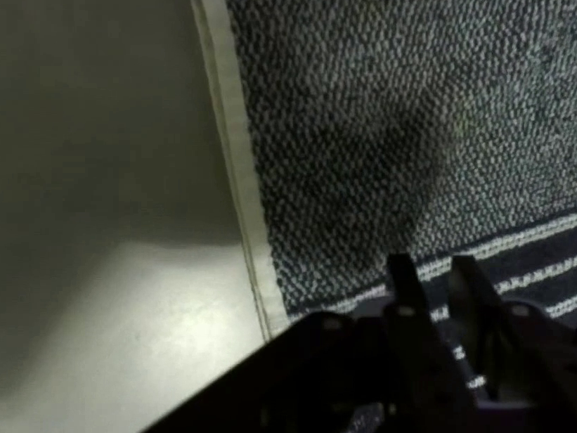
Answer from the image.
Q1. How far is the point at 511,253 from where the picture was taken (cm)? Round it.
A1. Approx. 22 cm.

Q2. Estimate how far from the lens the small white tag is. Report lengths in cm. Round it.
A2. Not in view.

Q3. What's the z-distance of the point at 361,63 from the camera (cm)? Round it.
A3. Approx. 18 cm.

